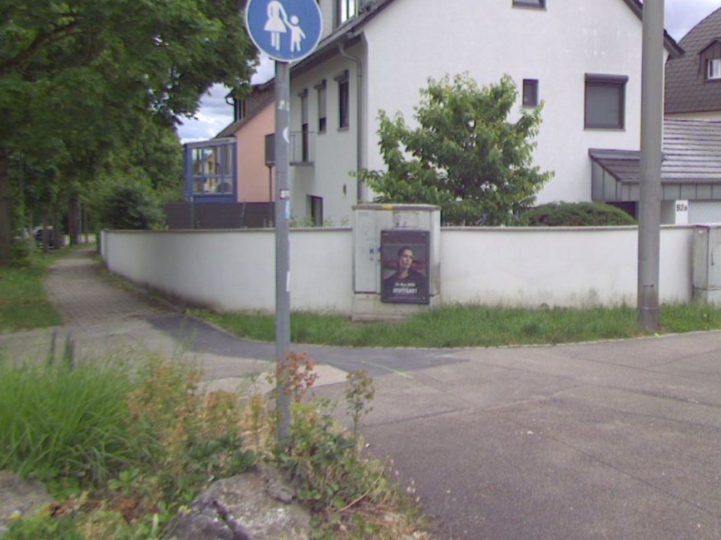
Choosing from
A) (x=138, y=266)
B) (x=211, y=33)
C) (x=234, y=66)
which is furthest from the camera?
(x=138, y=266)

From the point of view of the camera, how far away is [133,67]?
441 inches

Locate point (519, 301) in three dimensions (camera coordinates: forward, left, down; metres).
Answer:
(10.59, -2.06, 0.41)

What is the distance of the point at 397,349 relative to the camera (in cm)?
866

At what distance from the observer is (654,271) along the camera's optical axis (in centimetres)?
911

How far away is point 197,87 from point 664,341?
37.4ft

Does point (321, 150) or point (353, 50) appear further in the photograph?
point (321, 150)

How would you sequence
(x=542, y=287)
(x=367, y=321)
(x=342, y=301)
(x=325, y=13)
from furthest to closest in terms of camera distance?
1. (x=342, y=301)
2. (x=542, y=287)
3. (x=367, y=321)
4. (x=325, y=13)

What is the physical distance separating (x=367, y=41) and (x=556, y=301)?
9221 mm

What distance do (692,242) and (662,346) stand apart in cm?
360

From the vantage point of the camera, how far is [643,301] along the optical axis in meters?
9.17

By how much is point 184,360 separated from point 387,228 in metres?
3.06

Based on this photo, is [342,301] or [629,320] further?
[342,301]

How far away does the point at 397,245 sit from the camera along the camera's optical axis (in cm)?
1054

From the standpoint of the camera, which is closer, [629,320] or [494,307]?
[629,320]

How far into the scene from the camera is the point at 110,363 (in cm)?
886

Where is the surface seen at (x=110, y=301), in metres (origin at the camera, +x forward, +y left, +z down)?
(15.54, 4.34, 0.50)

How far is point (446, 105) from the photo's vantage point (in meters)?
12.8

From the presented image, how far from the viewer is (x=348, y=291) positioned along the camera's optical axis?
11365 millimetres

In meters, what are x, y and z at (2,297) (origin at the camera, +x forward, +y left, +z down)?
(16.44, 6.46, 0.45)

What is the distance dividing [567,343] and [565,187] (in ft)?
38.3

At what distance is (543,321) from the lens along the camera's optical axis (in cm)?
913

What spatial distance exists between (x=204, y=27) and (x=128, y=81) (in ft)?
11.3
